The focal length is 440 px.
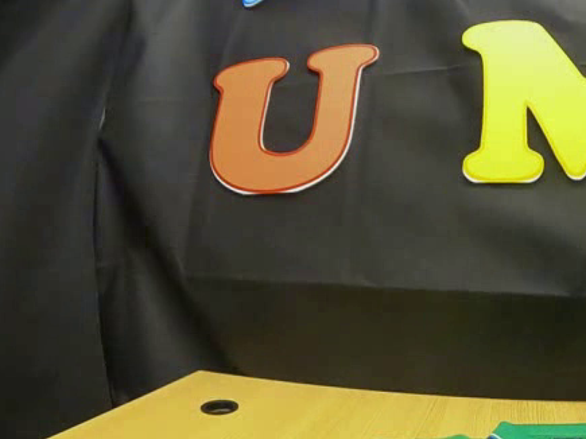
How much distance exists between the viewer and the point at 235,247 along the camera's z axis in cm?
68.5

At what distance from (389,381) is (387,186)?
308mm

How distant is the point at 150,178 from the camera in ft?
2.554

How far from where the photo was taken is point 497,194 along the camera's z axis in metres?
0.508

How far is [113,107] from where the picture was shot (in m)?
0.857

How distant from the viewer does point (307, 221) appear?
63.1cm

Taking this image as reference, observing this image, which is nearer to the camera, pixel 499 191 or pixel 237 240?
pixel 499 191

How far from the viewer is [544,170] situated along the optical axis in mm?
483

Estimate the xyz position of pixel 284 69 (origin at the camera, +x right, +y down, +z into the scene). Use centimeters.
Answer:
(-3.3, -29.4, 71.6)

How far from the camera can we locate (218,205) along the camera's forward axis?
2.344 ft

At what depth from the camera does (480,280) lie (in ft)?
1.642

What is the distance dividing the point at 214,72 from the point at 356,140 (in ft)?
1.196

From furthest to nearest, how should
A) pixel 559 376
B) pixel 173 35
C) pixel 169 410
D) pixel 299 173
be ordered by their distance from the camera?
1. pixel 173 35
2. pixel 299 173
3. pixel 169 410
4. pixel 559 376

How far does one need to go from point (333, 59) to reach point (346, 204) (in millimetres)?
281

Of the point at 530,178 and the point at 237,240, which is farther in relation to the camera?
the point at 237,240

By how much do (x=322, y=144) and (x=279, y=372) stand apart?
0.396 meters

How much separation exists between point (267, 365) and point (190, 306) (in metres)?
0.181

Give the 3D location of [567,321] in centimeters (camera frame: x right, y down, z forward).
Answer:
(33.7, 13.6, 44.0)

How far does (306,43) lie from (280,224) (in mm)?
362

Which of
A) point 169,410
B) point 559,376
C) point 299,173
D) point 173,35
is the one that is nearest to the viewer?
point 559,376

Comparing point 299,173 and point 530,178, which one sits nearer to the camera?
point 530,178

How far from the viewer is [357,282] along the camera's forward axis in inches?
22.82

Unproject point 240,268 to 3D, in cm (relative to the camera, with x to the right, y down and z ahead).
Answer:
(-8.4, 8.3, 67.5)
